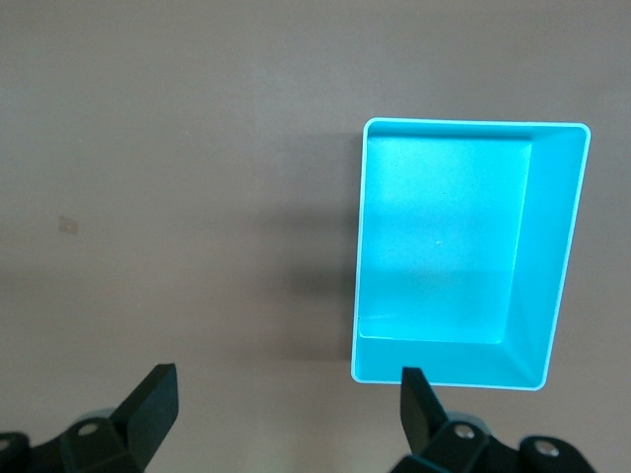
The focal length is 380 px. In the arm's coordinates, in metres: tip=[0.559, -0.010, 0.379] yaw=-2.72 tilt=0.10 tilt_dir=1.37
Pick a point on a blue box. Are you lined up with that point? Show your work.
Blue box: at (469, 202)
Where the gripper would land: (322, 227)
Offset right in the picture ~ 0.204 m
Offset up in the picture ~ 0.035 m
Picture right, in the arm's axes = (cos(yaw), sin(yaw)) = (cos(-2.72), sin(-2.72)) = (-0.912, -0.409)
Picture up, in the arm's axes = (-sin(yaw), cos(yaw)) = (0.409, -0.912)
Move = offset right * picture right + offset up * picture up = 0.204 * (-0.912, -0.409) + 0.035 * (0.409, -0.912) = (-0.172, -0.115) m
Goal = tip + move = (0.559, -0.010) + (-0.172, -0.115) = (0.387, -0.125) m
Length of the move = sqrt((-0.172)**2 + (-0.115)**2) = 0.207 m
Lined up (within 0.02 m)? 0.207 >= 0.02, so no
